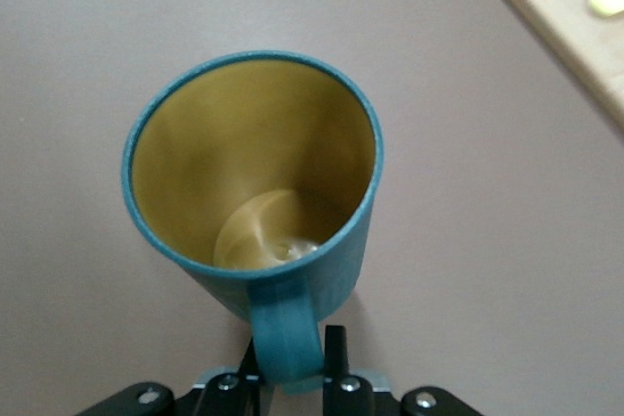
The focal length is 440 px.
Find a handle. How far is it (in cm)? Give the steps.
Location: (286, 341)
Edge pixels: (255, 343), (317, 330)
Apparent size = √((317 − 255)² + (343 − 330)²) = 63 px
Real size ≈ 1.8 cm
Distance from the camera = focal length × real size / apparent size = 440 × 1.8 / 63 = 12.6 cm
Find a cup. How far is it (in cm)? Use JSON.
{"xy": [251, 168], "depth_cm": 19.9}
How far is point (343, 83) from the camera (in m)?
0.144
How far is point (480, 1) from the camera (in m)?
0.341
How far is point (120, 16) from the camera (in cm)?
34.1
